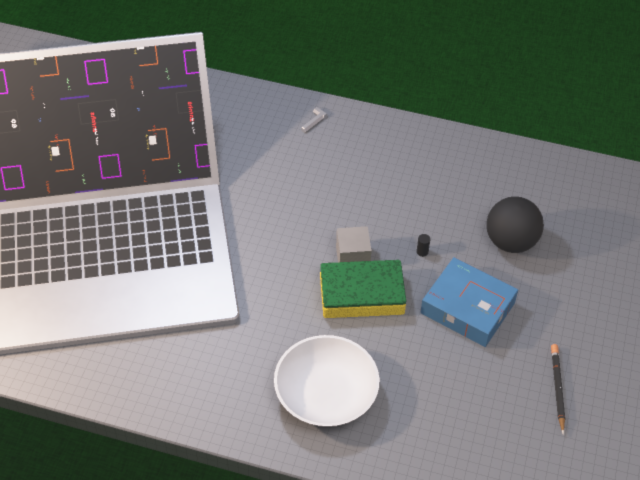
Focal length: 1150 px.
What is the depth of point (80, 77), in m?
1.35
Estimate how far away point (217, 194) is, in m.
1.41
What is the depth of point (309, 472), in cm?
119.2
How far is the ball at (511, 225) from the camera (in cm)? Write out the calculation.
True size ~ 6.5 cm
Opposite edges: (486, 225), (543, 225)
Size in pixels = 543 - 486 = 57 px
Depth = focal length * true size / size in pixels = 1150 * 6.5 / 57 = 131.1 cm
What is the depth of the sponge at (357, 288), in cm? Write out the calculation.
True size ~ 9.4 cm
Opposite edges: (321, 290), (404, 286)
Size in pixels = sqrt((404 - 321)**2 + (290 - 286)**2) = 83 px
Depth = focal length * true size / size in pixels = 1150 * 9.4 / 83 = 130.2 cm
